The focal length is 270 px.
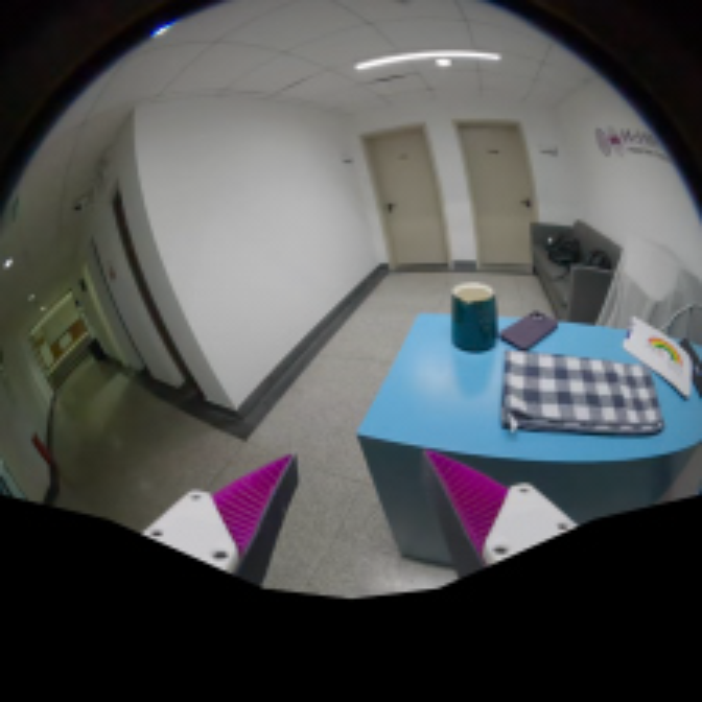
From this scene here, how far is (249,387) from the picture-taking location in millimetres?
1942

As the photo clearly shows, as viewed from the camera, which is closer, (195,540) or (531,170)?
(195,540)

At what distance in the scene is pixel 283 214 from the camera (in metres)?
2.13

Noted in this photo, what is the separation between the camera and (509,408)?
359 millimetres

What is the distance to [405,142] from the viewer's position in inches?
115.44

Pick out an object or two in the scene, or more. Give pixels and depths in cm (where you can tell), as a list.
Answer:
- dark green cup [474,318]: 49.6 cm
- blue-and-white checked towel [581,390]: 34.3 cm
- box [659,355]
- light blue table [440,396]: 45.6 cm

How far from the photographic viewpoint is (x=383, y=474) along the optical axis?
48.4 cm

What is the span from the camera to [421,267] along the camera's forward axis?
373.3 cm

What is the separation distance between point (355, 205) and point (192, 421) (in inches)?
123.54

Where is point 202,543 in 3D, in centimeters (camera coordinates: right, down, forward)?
(-4.8, 6.3, 6.1)

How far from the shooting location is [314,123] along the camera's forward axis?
7.660 ft

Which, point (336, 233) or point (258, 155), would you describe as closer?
point (258, 155)

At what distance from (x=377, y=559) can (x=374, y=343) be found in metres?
1.74

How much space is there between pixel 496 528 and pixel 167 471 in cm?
214.7

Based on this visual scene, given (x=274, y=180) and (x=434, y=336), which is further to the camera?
(x=274, y=180)

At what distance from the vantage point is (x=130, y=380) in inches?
115.01

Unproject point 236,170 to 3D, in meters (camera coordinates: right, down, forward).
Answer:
(-0.868, -1.354, 1.601)

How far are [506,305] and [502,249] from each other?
1.39 meters
